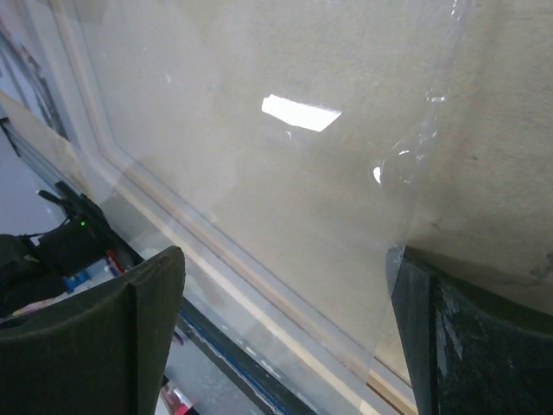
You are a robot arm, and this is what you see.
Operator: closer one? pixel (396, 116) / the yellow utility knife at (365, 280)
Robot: no yellow utility knife visible
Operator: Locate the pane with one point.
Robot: (263, 173)
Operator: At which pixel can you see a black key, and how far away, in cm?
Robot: not in view
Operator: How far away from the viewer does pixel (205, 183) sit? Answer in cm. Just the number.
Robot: 23.4
